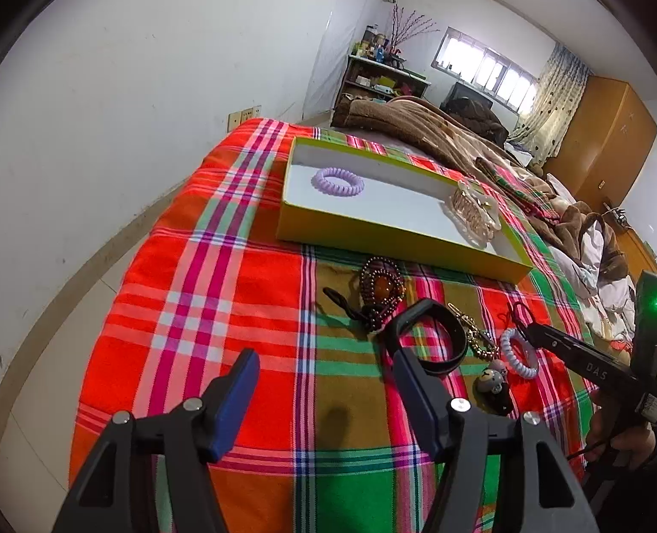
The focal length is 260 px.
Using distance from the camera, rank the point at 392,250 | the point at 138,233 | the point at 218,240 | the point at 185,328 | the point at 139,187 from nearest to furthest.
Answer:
the point at 185,328 → the point at 218,240 → the point at 392,250 → the point at 139,187 → the point at 138,233

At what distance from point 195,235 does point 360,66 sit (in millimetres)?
2517

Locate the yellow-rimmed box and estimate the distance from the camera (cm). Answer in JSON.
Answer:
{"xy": [384, 237], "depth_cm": 19.7}

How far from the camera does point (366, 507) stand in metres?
0.09

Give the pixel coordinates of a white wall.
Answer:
(115,98)

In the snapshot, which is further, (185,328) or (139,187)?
(139,187)

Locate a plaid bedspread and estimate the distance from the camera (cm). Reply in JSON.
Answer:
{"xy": [226, 290], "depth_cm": 15.4}

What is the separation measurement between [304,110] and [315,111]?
0.781 feet

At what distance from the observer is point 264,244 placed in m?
0.19

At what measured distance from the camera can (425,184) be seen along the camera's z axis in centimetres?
32.5

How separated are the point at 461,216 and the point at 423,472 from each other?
296 millimetres

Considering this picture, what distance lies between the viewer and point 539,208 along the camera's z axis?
0.63 m

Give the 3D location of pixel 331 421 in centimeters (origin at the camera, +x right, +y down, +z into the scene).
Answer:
(0.2, 8.1, 12.0)

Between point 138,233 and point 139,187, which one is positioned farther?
point 138,233

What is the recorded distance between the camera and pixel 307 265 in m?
0.19

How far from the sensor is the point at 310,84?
1.47 m

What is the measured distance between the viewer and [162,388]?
0.338 ft

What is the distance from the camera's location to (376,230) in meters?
0.19

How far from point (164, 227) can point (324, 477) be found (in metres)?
0.20

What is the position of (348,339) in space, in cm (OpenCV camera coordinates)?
(1.3, 4.5, 15.8)
